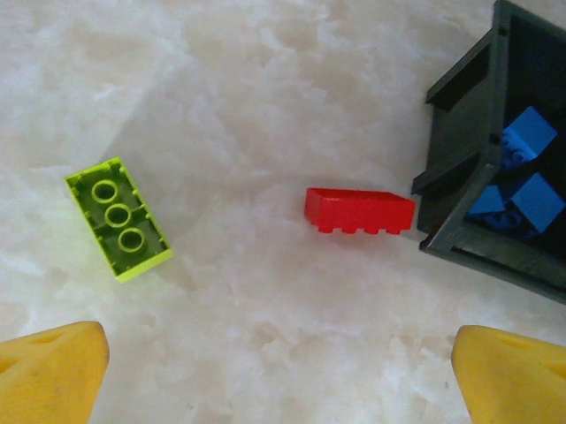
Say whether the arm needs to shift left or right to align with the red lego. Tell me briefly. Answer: I'm going with right.
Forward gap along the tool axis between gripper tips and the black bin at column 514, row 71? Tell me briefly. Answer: The black bin: 230 millimetres.
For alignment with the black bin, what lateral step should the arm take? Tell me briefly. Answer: Estimate: 187 millimetres to the right.
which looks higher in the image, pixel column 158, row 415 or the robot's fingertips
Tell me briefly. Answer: In the image, the robot's fingertips appear higher than pixel column 158, row 415.
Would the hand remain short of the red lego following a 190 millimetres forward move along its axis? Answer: No
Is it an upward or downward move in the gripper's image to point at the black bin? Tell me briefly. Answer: Move the hand up.
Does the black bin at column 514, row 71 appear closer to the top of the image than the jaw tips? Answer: Yes.
